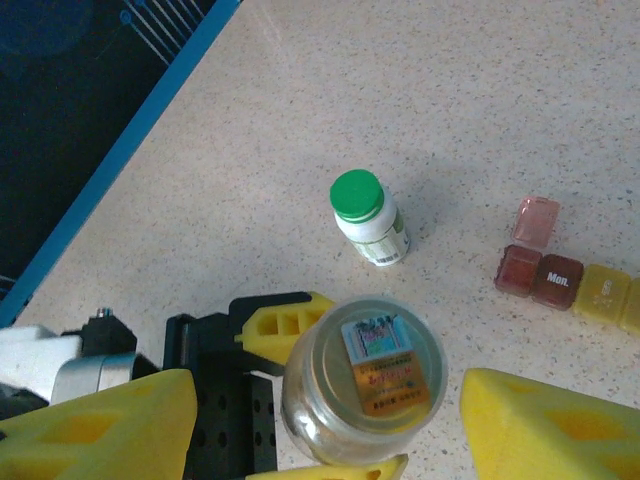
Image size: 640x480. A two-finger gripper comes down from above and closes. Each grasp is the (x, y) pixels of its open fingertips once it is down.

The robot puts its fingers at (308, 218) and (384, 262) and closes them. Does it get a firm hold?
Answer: No

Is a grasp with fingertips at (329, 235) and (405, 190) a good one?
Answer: Yes

